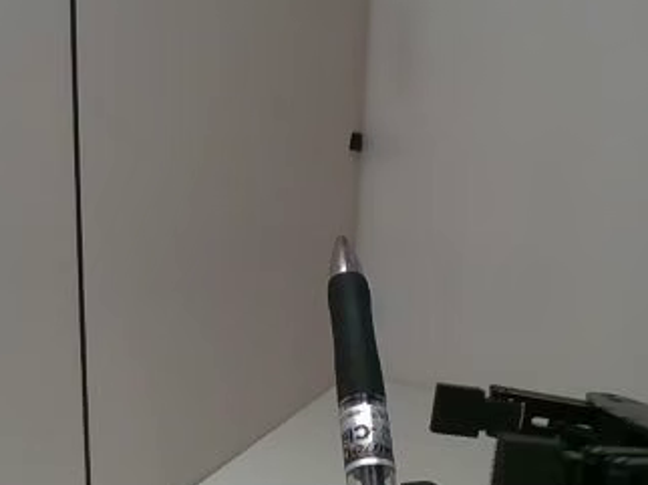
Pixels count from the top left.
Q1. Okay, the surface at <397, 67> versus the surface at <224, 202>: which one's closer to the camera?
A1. The surface at <224, 202> is in front.

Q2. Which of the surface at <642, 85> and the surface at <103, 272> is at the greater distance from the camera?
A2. The surface at <642, 85> is more distant.

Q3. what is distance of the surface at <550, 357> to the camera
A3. I'd estimate 794 mm.

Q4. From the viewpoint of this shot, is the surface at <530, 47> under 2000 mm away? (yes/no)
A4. yes

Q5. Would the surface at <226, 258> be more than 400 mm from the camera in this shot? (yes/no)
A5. yes

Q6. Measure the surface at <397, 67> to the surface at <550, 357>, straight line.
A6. Around 334 mm, point to point.

